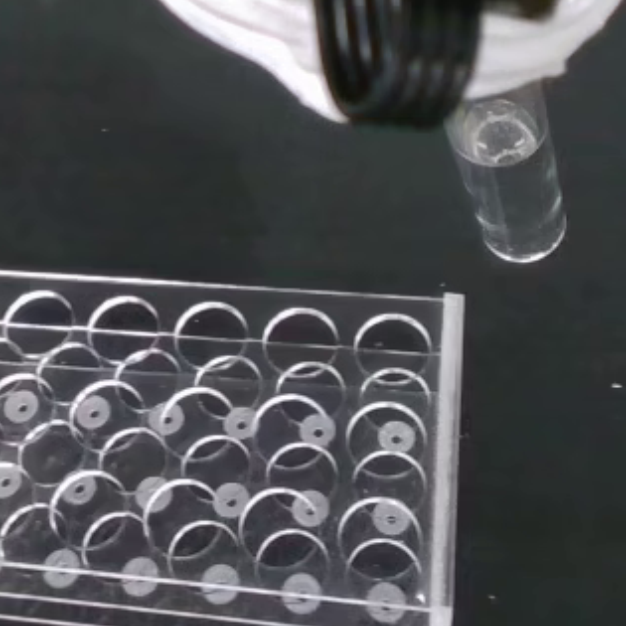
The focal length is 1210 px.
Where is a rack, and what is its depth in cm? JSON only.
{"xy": [34, 456], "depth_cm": 38.4}
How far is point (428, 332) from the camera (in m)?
0.389
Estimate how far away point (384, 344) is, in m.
0.390
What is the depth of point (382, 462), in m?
0.370
